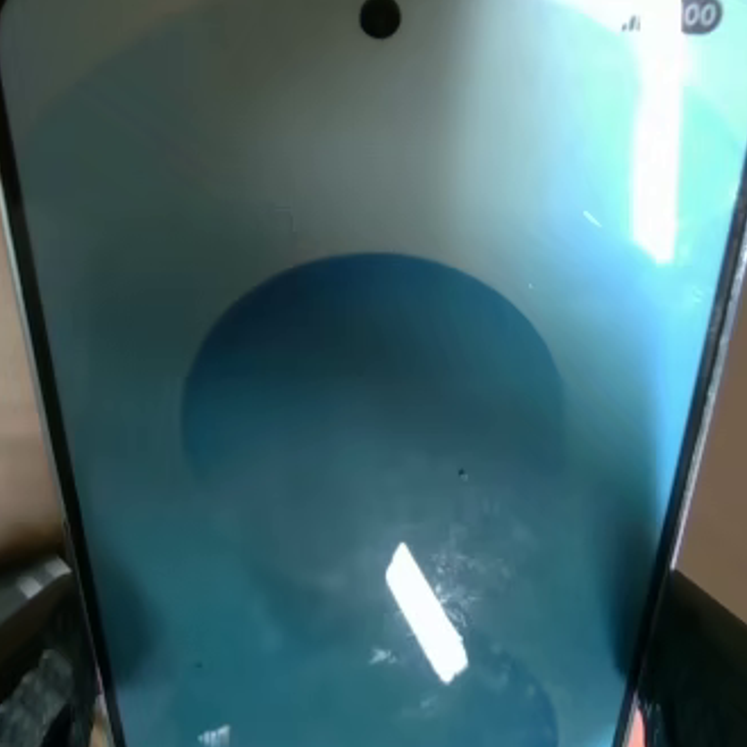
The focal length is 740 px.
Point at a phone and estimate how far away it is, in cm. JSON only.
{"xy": [382, 166], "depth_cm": 6.9}
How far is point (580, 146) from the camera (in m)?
0.069
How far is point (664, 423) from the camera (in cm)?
8.0
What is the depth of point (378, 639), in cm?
8.9
